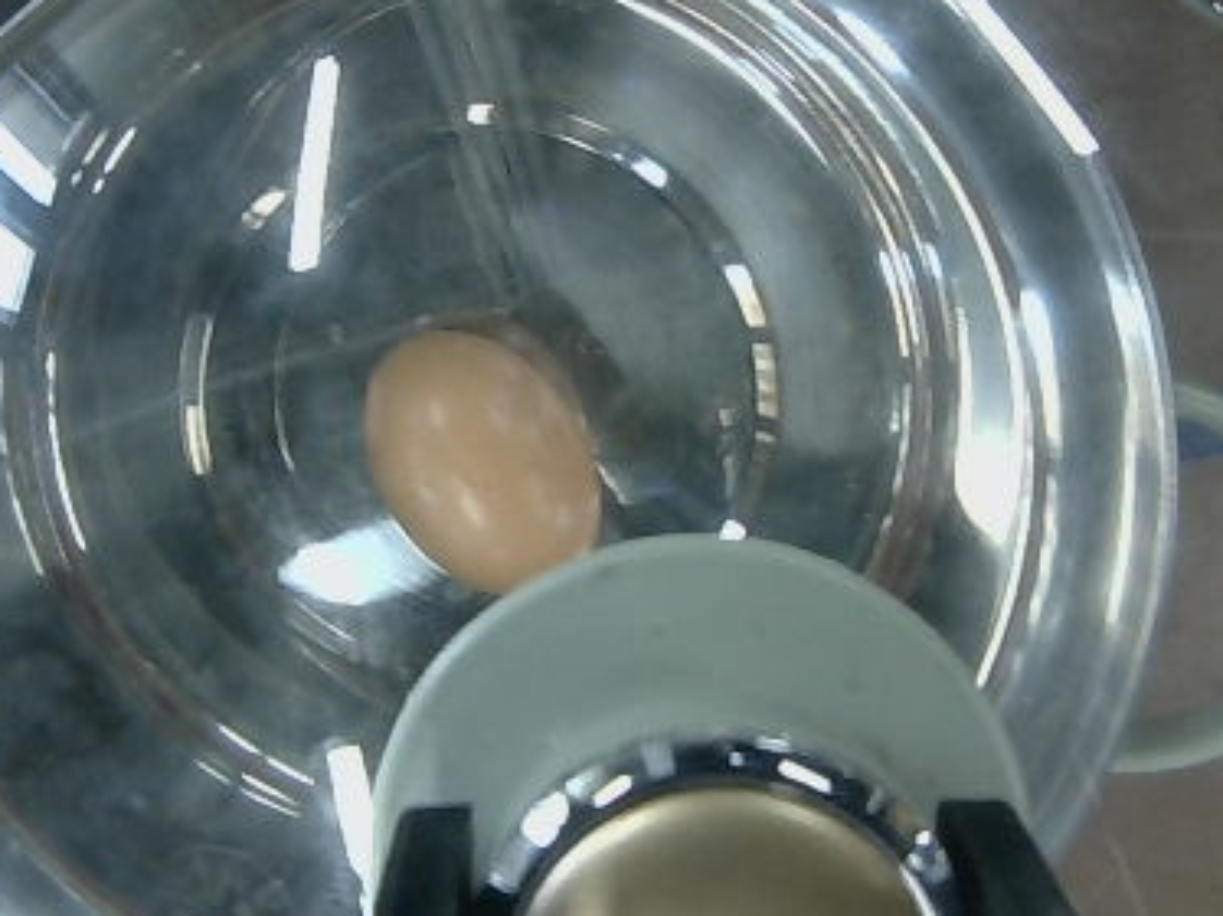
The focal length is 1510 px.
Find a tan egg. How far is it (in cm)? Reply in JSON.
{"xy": [475, 443], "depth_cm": 28.2}
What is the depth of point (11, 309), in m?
0.22
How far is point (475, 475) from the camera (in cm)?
28.3
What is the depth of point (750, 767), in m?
0.14
